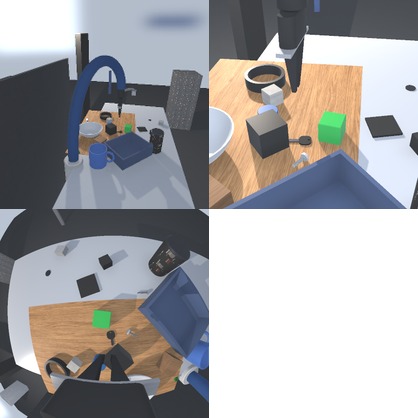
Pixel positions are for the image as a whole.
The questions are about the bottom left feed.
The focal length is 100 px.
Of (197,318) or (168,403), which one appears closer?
(197,318)

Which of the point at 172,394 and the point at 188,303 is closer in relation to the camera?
the point at 188,303

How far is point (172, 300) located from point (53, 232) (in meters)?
2.170

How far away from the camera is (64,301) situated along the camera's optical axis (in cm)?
26.8

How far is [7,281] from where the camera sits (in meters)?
1.213

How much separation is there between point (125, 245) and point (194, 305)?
0.301 meters

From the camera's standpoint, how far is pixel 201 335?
0.585 ft

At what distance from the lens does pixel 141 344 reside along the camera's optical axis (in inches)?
9.95

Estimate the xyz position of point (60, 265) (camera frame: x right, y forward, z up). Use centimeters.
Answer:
(-14.5, 26.9, 15.4)

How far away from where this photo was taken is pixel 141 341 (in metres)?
0.253

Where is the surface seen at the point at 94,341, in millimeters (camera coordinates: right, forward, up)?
(-29, 263, -78)

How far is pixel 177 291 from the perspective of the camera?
0.237 m

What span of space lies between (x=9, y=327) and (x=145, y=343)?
555 mm

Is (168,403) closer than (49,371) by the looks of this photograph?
No

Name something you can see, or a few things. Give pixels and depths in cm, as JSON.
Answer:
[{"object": "cube", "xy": [74, 364], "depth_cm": 23.7}, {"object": "block", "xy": [120, 356], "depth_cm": 20.7}, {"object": "key", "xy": [111, 336], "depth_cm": 25.6}, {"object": "bolt", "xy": [130, 333], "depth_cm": 24.5}, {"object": "tile", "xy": [88, 285], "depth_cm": 25.8}]

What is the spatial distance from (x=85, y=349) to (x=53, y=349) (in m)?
0.113

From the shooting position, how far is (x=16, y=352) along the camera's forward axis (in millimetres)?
295

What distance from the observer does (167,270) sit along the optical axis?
0.191 m
